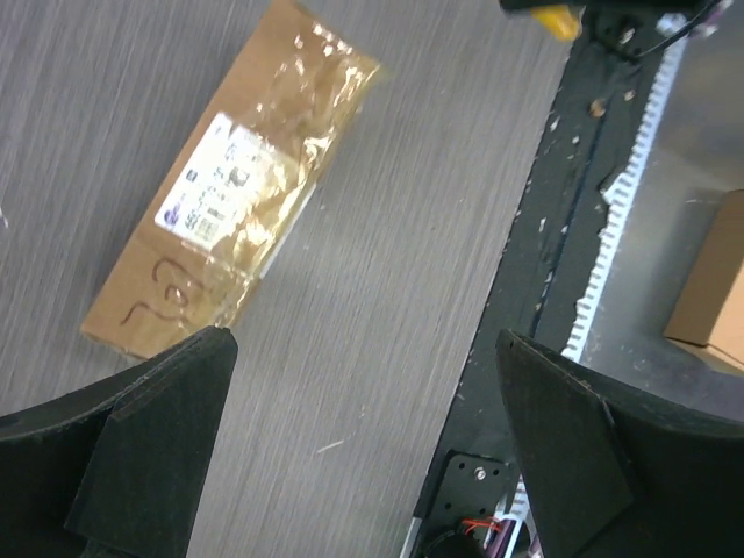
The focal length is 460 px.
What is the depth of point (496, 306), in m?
0.426
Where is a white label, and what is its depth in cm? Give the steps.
Location: (207, 202)
Opposite edges: (186, 240), (250, 132)
Size in pixels = √((250 − 186)² + (240 − 132)²) = 126 px
Physical size ≈ 7.4 cm
Distance from the camera = focal length × physical size / size in pixels = 460 × 7.4 / 126 = 27.0 cm
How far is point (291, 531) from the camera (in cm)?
38.3
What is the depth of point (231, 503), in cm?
36.4
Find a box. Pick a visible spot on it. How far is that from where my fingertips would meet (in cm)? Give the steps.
Where the fingertips would meet: pixel (362, 337), depth ≈ 14.9 cm
Box: pixel (202, 247), depth ≈ 26.9 cm
Forward = object depth − fingertip depth = 26.9 − 14.9 = 12.0 cm
Right of the fingertips ≈ -9.7 cm
Down from the fingertips ≈ -3.9 cm
Distance = √(forward² + right² + down²) = √(12.0² + (-9.7)² + (-3.9)²) = 15.9 cm
